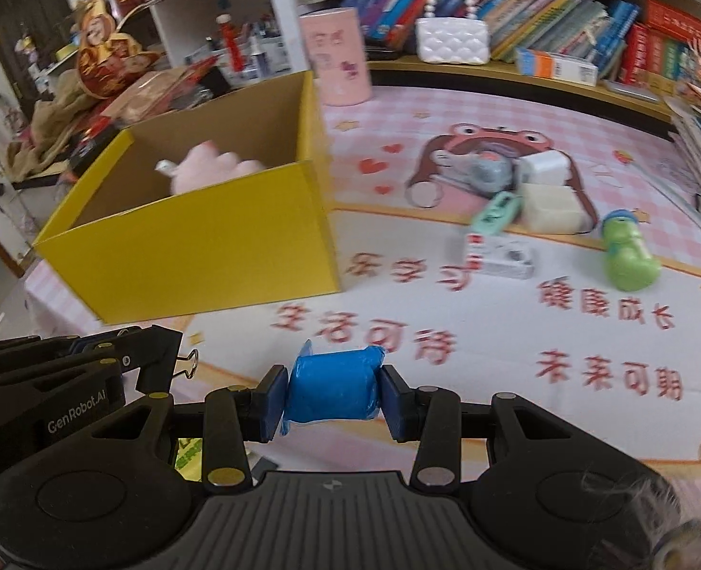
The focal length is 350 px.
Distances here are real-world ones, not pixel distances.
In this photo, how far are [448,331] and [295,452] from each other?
0.439 feet

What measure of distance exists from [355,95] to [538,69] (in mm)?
325

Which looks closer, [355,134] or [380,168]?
[380,168]

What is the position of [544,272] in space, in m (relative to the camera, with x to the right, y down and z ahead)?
(0.162, -0.011, 0.267)

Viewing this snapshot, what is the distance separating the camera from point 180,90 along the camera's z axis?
2.026 ft

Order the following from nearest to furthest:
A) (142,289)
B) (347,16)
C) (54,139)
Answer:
(142,289) → (347,16) → (54,139)

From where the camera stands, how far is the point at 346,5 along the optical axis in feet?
1.808

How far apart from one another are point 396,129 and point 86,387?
18.30 inches

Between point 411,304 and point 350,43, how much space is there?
43.1 centimetres

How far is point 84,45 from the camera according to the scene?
611mm

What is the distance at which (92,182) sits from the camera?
284mm

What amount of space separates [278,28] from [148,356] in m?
0.867

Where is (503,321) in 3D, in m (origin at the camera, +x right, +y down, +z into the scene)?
(0.113, 0.027, 0.245)

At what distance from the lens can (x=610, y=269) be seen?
0.237 meters

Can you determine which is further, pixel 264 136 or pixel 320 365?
pixel 264 136

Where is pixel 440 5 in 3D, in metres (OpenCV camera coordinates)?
(0.167, -0.492, 0.472)

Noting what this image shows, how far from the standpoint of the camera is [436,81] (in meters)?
0.559

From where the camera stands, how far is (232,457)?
0.062 meters

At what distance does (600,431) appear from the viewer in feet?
0.585

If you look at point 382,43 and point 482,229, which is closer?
point 482,229

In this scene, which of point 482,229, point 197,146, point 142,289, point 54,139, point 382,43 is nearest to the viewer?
point 142,289

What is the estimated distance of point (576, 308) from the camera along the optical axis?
0.241 m

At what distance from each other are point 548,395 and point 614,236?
0.150 meters
